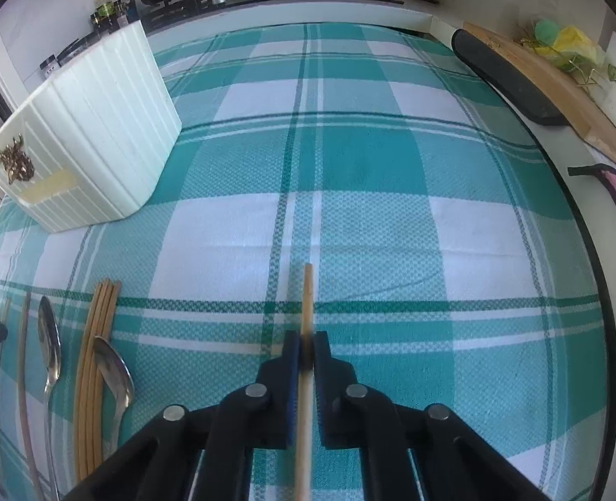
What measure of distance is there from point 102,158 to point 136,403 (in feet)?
0.496

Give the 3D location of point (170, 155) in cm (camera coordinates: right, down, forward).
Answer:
(-12.0, -8.5, 20.1)

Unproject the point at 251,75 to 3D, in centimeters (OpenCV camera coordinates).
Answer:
(-6.7, -21.3, 26.6)

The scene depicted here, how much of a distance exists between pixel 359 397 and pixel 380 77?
31.2 cm

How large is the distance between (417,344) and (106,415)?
189mm

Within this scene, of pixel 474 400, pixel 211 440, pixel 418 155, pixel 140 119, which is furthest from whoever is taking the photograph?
pixel 418 155

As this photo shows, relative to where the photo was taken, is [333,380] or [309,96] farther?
[309,96]

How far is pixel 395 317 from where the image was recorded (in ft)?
0.426

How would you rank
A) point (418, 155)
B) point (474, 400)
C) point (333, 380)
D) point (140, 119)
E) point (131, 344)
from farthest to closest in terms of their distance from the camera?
point (418, 155), point (140, 119), point (131, 344), point (474, 400), point (333, 380)

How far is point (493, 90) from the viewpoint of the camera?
9.95 inches

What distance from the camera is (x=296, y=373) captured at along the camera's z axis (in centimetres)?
8.7

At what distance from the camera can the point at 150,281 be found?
0.146 meters

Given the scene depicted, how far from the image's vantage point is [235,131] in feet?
0.684

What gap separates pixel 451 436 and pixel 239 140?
228 millimetres

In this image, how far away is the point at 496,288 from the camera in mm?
132

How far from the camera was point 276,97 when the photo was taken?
234 millimetres

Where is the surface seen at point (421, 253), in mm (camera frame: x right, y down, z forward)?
(67, 1, 146)

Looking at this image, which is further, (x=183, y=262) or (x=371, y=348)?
(x=183, y=262)

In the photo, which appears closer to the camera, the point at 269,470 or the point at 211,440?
the point at 211,440

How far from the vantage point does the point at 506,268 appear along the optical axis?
0.452 ft

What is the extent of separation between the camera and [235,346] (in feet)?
0.417

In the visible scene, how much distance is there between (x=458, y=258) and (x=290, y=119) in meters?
0.172

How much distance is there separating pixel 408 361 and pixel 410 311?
27 millimetres
